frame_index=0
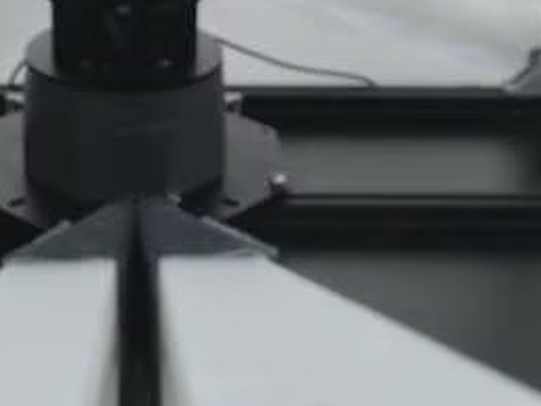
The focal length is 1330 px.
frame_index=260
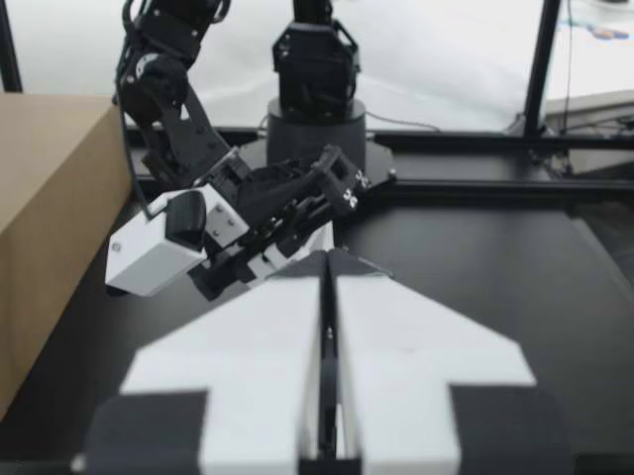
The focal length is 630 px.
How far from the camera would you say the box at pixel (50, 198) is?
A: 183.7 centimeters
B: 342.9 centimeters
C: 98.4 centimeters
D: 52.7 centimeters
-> D
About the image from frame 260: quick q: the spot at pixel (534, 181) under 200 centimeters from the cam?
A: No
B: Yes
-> B
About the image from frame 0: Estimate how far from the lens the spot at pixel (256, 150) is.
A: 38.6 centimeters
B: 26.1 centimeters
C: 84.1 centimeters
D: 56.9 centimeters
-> C
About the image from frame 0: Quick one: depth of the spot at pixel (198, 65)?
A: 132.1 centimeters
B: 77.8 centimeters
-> B
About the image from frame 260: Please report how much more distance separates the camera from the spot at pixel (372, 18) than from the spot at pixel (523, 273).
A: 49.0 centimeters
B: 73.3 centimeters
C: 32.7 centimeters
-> C
